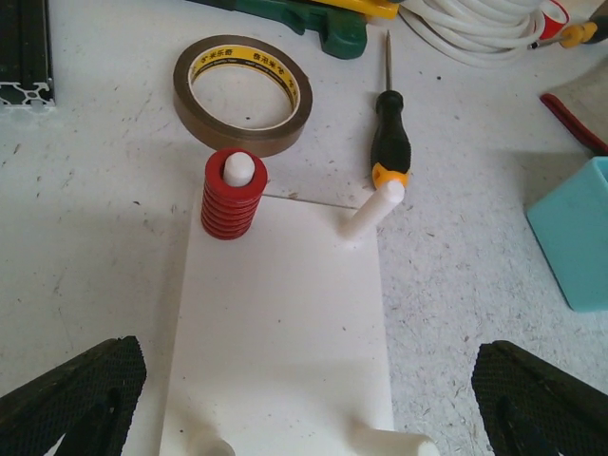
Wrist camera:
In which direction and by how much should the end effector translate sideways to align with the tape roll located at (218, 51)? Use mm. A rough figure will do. left by 71
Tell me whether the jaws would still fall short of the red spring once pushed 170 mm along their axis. no
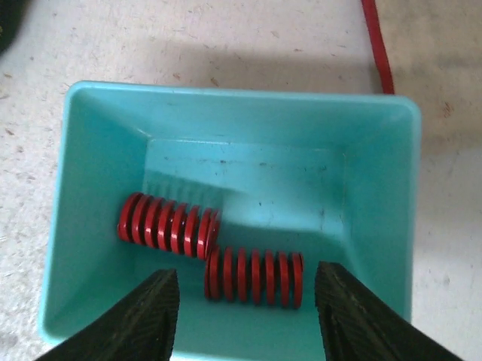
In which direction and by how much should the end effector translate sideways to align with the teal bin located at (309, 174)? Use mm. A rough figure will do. right by 41
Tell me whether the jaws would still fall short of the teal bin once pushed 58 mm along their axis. yes
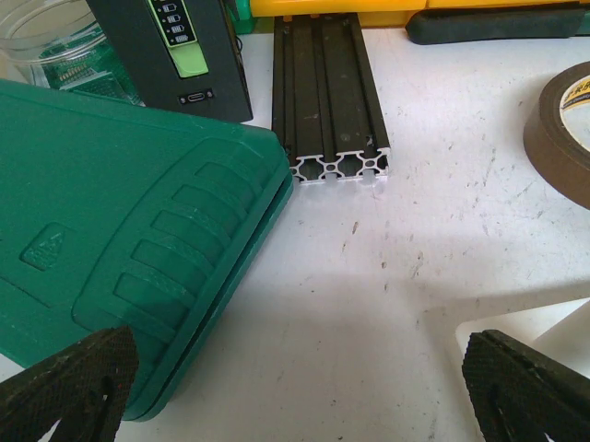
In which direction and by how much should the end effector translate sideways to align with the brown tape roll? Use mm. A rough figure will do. right by 117
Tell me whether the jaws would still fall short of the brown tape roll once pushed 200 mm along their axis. no
